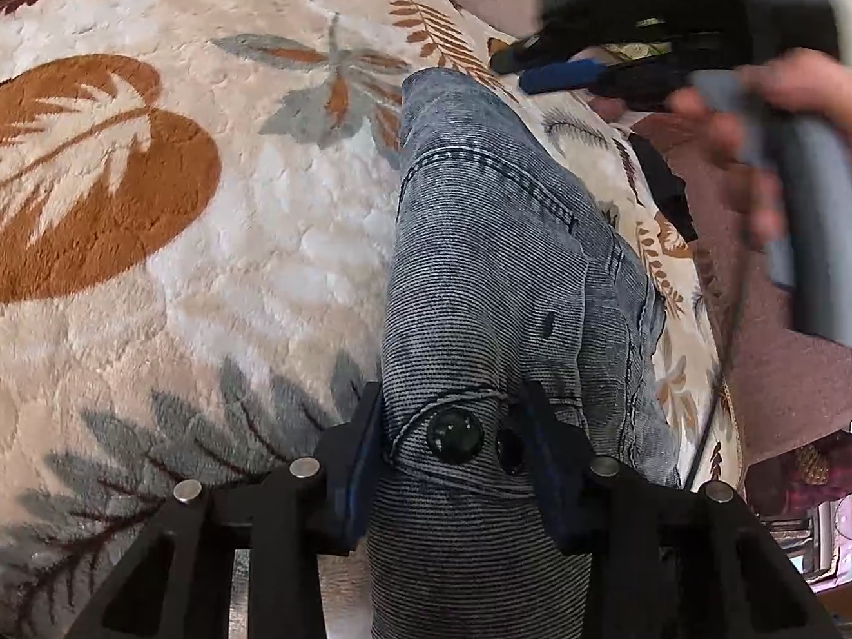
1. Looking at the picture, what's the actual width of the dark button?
15mm
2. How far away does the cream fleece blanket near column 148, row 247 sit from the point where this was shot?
97mm
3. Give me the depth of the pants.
139mm
